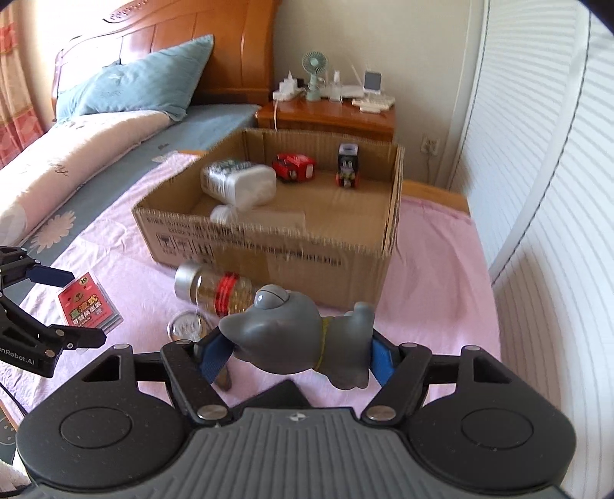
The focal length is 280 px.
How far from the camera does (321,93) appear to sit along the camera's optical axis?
3.247 ft

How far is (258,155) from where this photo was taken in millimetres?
435

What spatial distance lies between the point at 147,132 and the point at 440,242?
0.923m

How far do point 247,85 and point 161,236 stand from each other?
100.2cm

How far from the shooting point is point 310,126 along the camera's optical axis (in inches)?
34.01

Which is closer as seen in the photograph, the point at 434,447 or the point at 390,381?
the point at 434,447

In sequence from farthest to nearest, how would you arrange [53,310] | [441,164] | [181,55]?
[441,164]
[181,55]
[53,310]

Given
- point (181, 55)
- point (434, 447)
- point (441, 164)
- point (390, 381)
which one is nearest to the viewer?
point (434, 447)

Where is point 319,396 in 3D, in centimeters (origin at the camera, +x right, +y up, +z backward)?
(1.7, -10.2, -20.4)

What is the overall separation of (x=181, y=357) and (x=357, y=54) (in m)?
1.278

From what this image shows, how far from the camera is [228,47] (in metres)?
0.883

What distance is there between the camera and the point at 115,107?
86.1cm

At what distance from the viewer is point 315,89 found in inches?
37.65

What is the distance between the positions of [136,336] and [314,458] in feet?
0.829

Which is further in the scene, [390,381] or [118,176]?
[118,176]

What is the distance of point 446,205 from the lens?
0.384 m

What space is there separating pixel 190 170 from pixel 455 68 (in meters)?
1.173

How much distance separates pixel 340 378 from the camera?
0.389 feet

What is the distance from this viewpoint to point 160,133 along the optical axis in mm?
835

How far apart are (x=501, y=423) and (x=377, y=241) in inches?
10.39

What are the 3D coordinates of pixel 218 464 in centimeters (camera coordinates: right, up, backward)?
(-1.4, -3.6, -4.1)

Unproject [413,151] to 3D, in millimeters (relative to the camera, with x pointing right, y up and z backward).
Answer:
(539, 522, -1182)

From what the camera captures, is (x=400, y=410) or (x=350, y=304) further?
(x=350, y=304)
